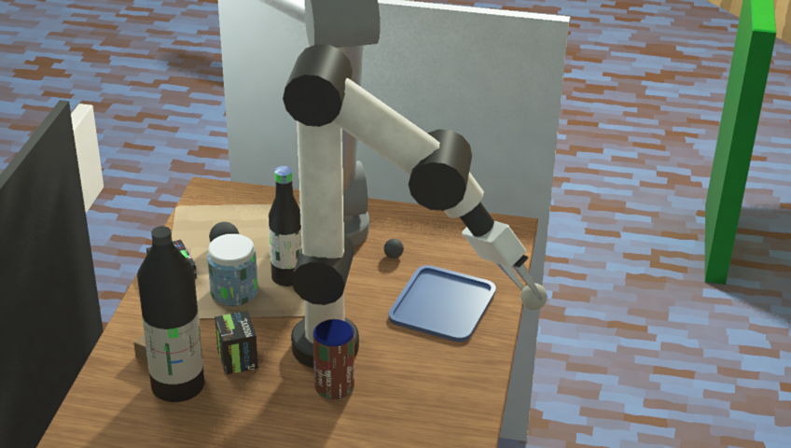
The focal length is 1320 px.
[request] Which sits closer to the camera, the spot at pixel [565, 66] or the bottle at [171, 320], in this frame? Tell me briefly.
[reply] The bottle at [171, 320] is nearer.
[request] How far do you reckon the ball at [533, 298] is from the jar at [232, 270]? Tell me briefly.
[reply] About 2 feet, straight-line.
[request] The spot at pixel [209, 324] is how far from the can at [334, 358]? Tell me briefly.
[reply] Close to 1 foot.
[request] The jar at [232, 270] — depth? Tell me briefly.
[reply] Estimated at 8 feet.
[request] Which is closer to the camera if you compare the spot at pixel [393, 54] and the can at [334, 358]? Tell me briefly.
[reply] The can at [334, 358] is closer.
